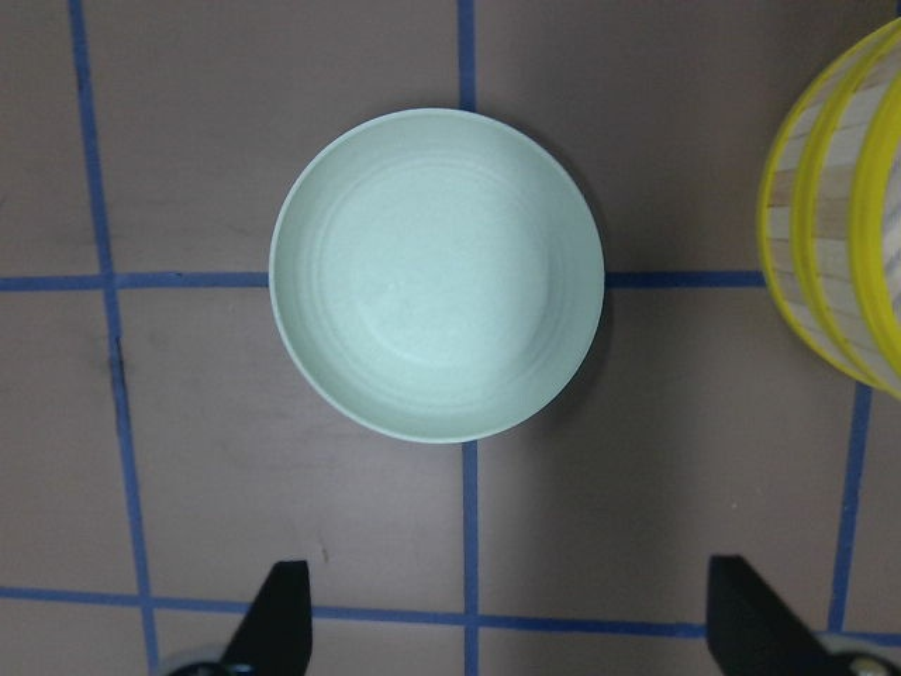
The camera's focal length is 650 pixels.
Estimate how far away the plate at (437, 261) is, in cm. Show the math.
True size ≈ 19.9 cm
Edges: (436, 109), (436, 441)
Size in pixels = 441 - 109 = 332 px
Distance from the camera = focal length · true size / size in pixels = 650 · 19.9 / 332 = 39.0 cm
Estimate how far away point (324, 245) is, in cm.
41.1
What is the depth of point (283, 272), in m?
0.401
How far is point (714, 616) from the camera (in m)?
0.144
